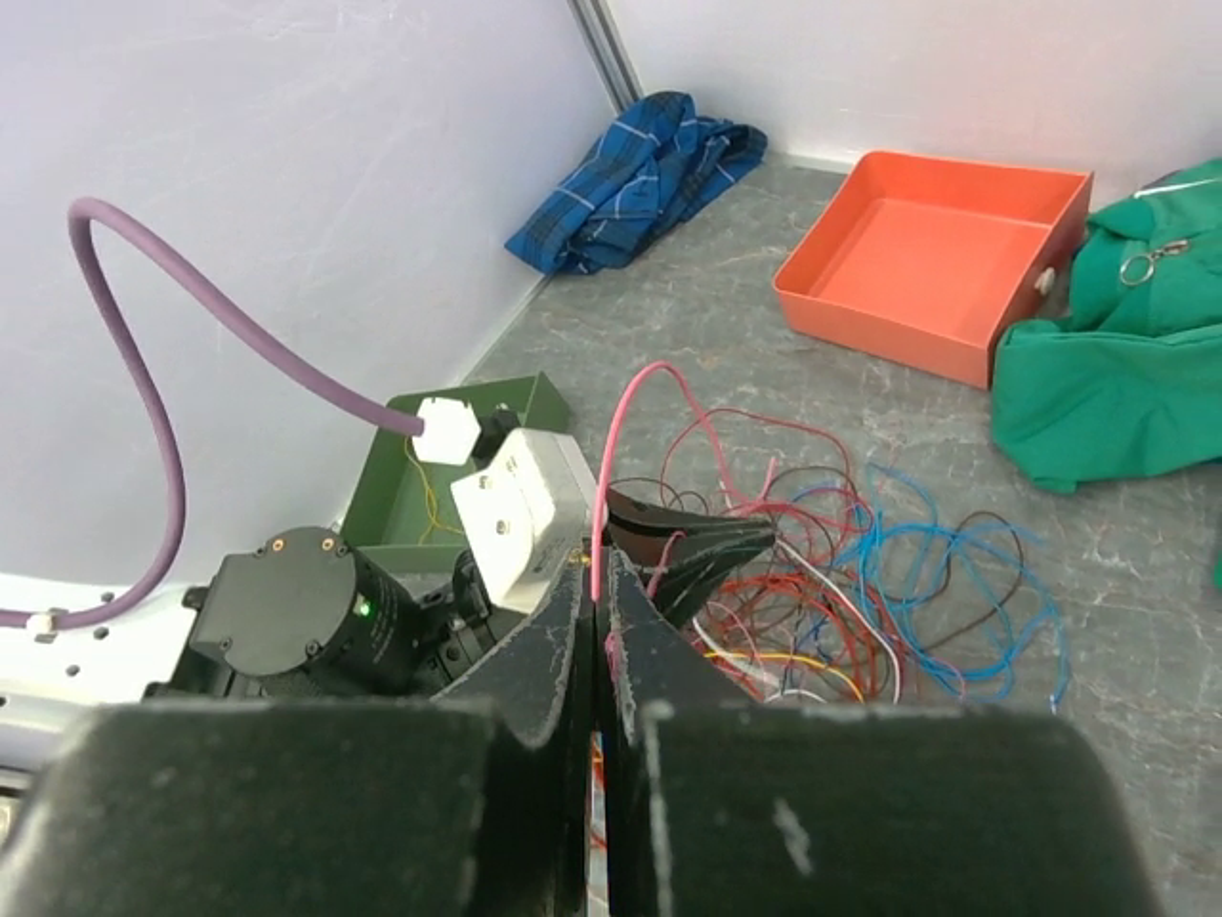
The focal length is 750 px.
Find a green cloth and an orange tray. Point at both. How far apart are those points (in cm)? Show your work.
Green cloth: at (1110, 390), depth: about 49.7 cm
Orange tray: at (927, 256), depth: about 68.5 cm
Difference across the image: about 14.7 cm
Depth difference = 68.5 - 49.7 = 18.8 cm
Distance = sqrt(difference across the image^2 + depth difference^2) = sqrt(14.7^2 + 18.8^2) = 23.9 cm
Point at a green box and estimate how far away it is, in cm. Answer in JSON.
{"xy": [388, 516], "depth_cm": 78.7}
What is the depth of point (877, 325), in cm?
61.3
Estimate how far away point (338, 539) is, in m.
0.274
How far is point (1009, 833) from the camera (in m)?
0.030
